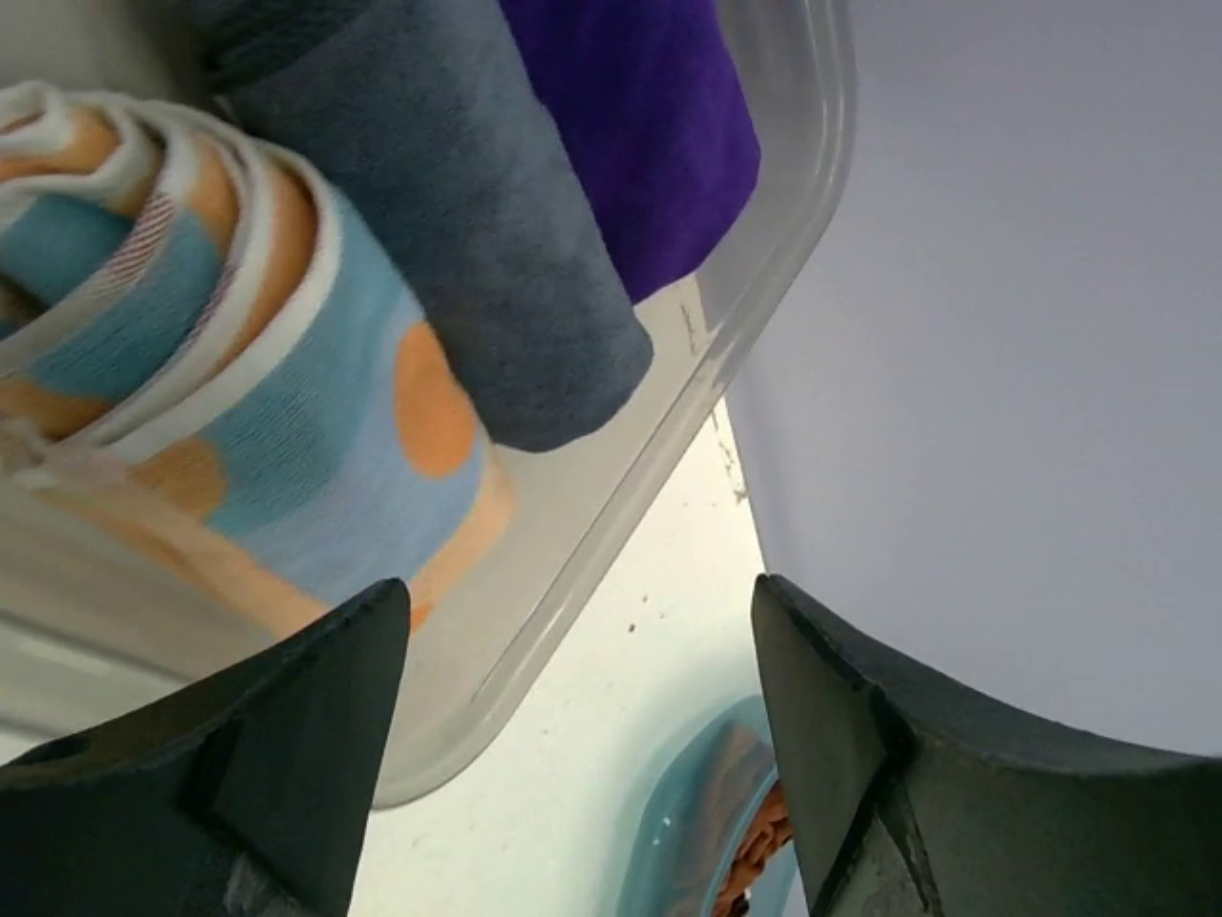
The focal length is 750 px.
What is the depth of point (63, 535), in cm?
20.4
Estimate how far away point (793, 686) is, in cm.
11.9
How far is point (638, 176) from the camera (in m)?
0.251
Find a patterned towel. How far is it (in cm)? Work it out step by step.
Location: (298, 457)
Opposite edges: (146, 550), (349, 204)
Span in pixels = sqrt((349 - 146)^2 + (550 - 204)^2) = 401 px
Real span: about 9.1 cm
Distance = focal length * real span / span in pixels = 750 * 9.1 / 401 = 17.0 cm
